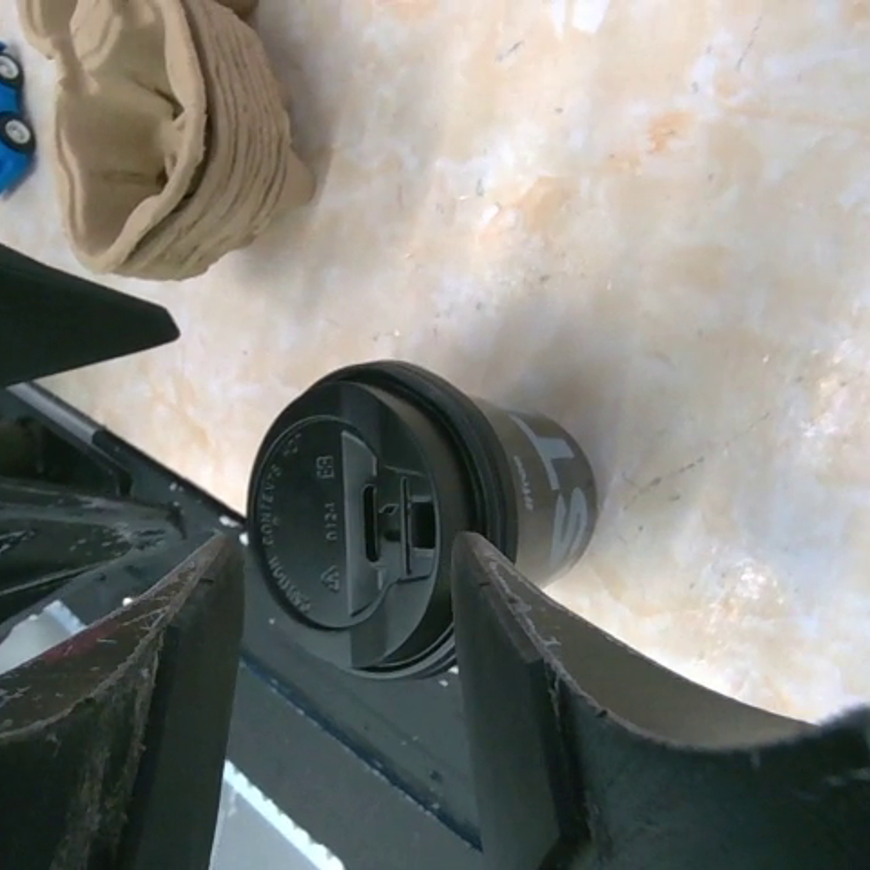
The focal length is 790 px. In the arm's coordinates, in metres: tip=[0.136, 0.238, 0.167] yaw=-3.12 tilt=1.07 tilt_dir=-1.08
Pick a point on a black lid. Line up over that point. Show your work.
Black lid: at (359, 512)
Going straight down, the gripper lands at: (534, 525)
Offset right in the image ~ -0.040 m
Offset up in the image ~ 0.003 m
Image right, in the arm's axes = (cos(yaw), sin(yaw)) = (cos(-3.12), sin(-3.12)) = (-1.000, -0.022)
Image up, in the arm's axes = (-sin(yaw), cos(yaw)) = (0.022, -1.000)
Move = offset right * image right + offset up * image up = -0.040 * (-1.000, -0.022) + 0.003 * (0.022, -1.000) = (0.040, -0.002) m
New position = tip + move = (0.136, 0.238) + (0.040, -0.002) = (0.176, 0.236) m
Length of the move = sqrt(0.040**2 + (-0.002)**2) = 0.040 m
Lined up to begin with (within 0.02 m)? 0.040 >= 0.02, so no
